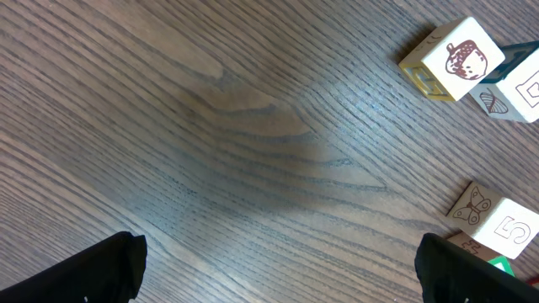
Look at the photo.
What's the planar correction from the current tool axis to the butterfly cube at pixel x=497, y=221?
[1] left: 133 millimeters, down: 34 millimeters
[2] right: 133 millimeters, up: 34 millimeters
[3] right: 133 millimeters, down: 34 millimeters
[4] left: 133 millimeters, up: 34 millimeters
3
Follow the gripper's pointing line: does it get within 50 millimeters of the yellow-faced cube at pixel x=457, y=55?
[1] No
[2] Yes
1
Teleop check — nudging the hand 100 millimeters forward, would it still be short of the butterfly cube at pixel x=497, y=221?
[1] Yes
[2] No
2
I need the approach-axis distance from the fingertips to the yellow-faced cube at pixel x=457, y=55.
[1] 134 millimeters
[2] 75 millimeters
2
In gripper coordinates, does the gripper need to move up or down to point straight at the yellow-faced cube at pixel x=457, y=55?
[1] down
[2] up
2
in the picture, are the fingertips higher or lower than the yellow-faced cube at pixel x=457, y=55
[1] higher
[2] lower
2
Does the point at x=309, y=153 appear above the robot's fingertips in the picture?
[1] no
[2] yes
2
